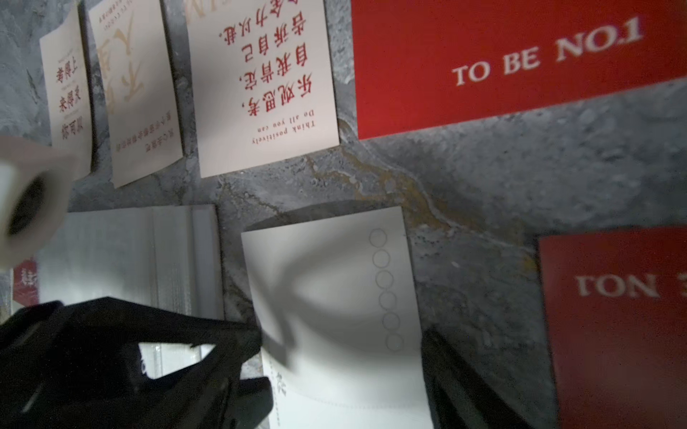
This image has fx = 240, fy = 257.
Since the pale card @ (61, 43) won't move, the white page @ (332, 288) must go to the left in the image to meet it.
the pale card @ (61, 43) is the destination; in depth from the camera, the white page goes farther
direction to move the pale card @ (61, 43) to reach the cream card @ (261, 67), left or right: right
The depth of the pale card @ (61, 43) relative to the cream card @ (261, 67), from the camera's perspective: farther.
